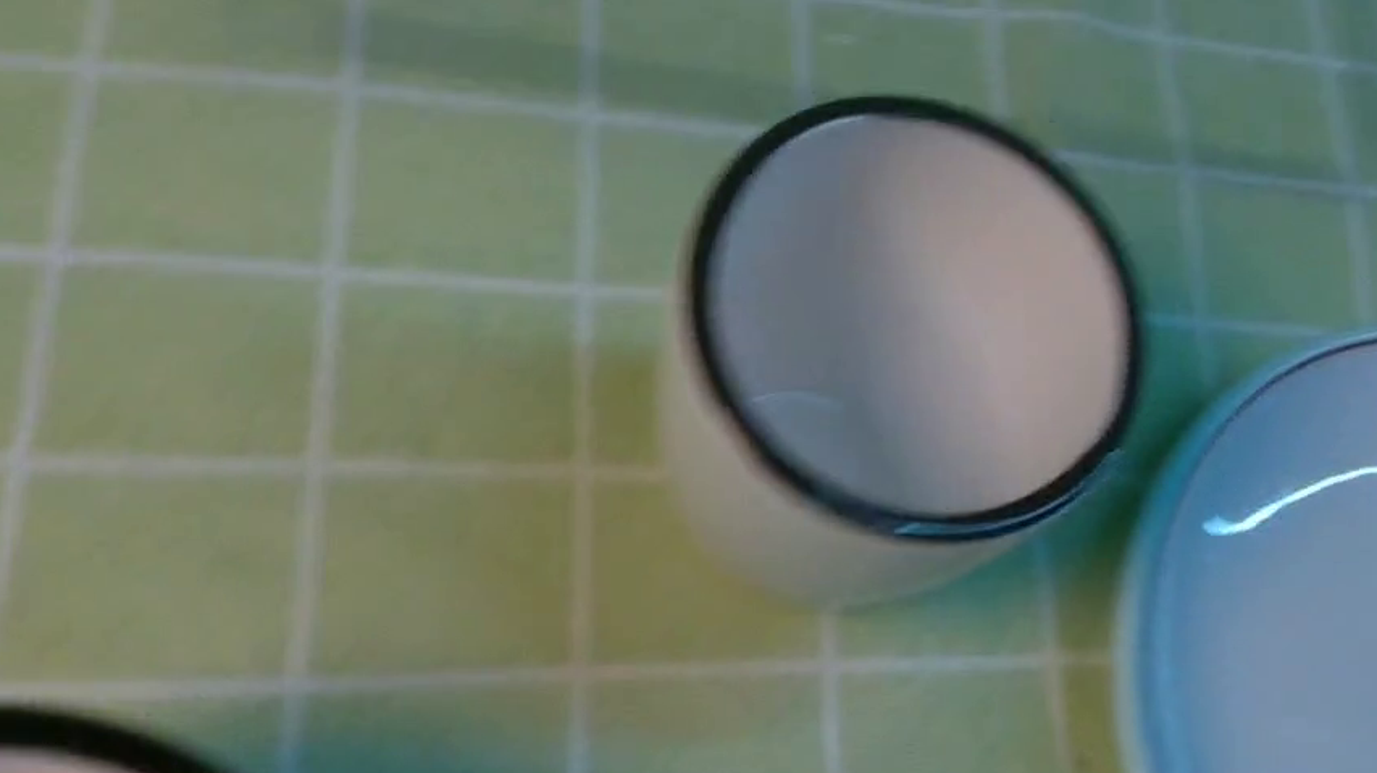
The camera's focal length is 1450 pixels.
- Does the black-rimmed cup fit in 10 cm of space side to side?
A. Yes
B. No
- A. Yes
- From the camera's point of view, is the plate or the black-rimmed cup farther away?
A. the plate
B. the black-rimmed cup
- A. the plate
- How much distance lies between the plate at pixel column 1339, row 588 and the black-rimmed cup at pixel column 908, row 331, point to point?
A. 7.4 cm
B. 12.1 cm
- B. 12.1 cm
